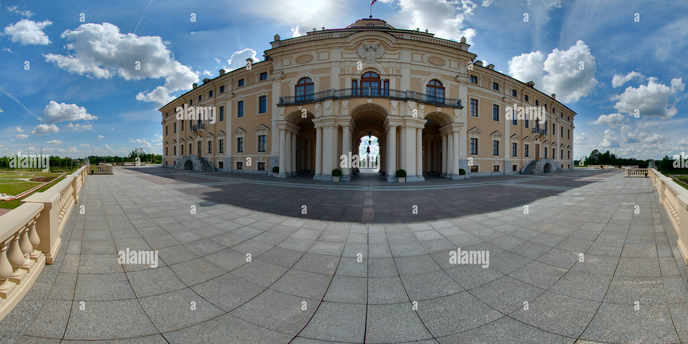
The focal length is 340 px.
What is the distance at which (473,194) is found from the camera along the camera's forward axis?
13833 mm

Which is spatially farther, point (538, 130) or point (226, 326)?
point (538, 130)

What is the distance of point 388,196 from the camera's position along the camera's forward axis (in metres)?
13.9

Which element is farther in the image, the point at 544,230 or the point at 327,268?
the point at 544,230

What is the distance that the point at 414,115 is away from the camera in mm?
26176

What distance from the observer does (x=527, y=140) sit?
38931mm

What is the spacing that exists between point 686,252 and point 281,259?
590 centimetres

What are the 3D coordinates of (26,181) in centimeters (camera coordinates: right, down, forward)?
(-1243, 33, 1404)

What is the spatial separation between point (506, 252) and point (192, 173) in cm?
3185

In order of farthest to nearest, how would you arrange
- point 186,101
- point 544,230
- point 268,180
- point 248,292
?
point 186,101, point 268,180, point 544,230, point 248,292

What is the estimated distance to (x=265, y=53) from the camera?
1231 inches

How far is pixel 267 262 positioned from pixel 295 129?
26974mm

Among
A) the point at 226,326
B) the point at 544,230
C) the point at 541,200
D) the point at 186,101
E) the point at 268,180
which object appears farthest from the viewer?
the point at 186,101

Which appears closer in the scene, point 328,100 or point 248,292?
point 248,292

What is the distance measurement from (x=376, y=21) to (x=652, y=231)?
1319 inches

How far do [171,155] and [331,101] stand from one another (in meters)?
38.8

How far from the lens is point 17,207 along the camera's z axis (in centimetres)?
481

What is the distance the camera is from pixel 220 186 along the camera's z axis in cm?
1812

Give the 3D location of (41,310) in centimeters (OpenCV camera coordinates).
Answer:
(-316, 145, 379)

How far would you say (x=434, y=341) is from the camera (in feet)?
10.7

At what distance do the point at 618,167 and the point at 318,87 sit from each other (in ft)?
183

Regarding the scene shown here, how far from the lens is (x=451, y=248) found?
5716mm

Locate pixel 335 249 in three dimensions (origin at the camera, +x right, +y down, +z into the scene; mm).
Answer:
(-114, 1294, 5760)
